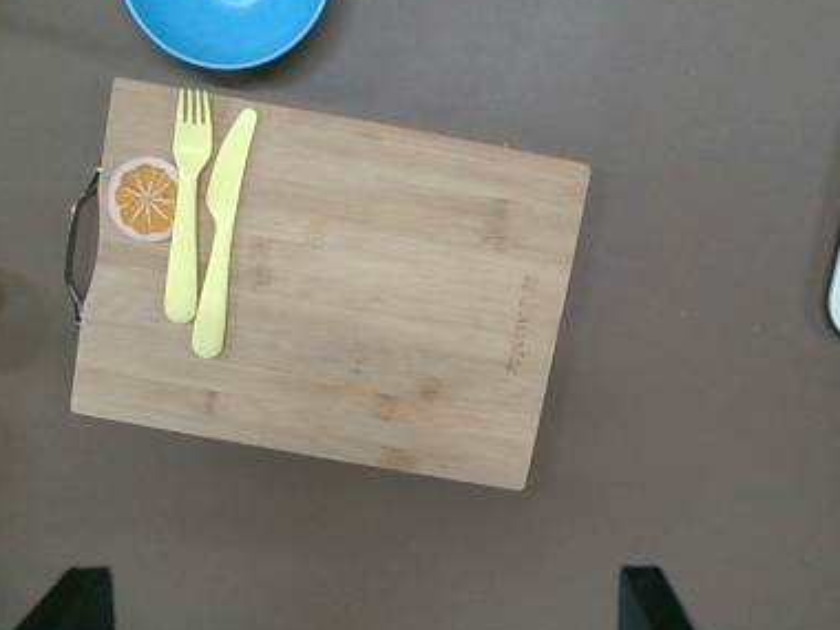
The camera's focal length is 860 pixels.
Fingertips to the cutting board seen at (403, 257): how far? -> 43.4 cm
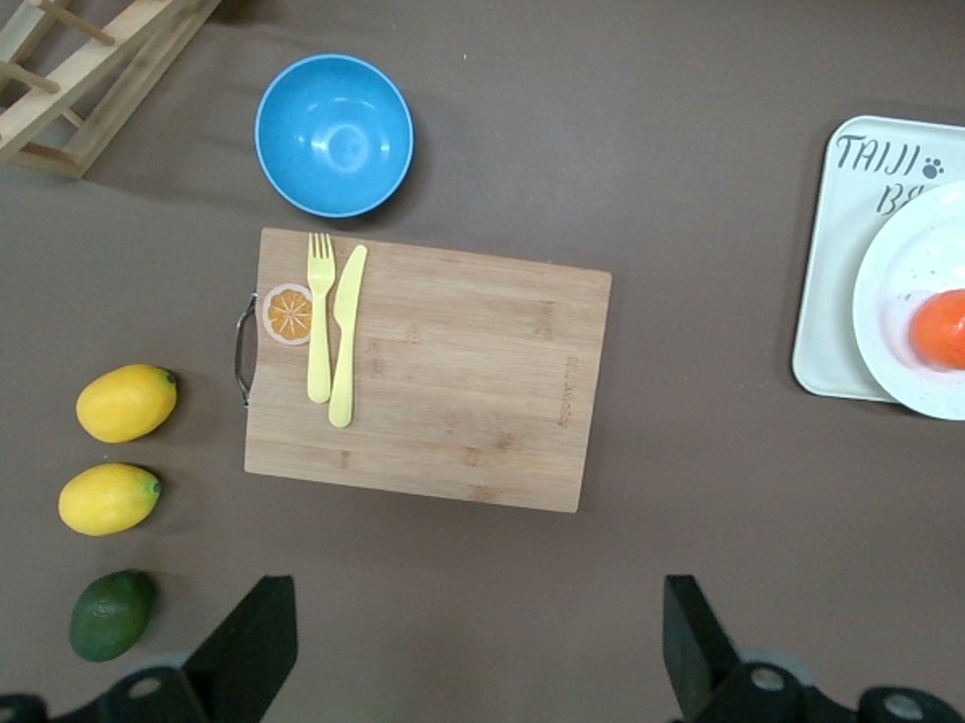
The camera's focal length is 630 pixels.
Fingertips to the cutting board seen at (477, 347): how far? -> 43.5 cm
